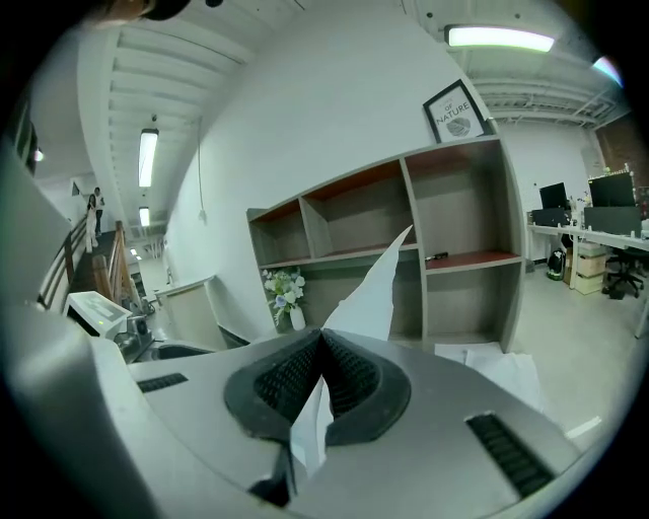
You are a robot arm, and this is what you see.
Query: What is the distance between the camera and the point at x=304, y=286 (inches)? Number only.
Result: 27.7
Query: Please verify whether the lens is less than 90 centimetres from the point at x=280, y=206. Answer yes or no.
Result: yes
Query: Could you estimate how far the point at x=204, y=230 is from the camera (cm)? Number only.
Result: 126.2
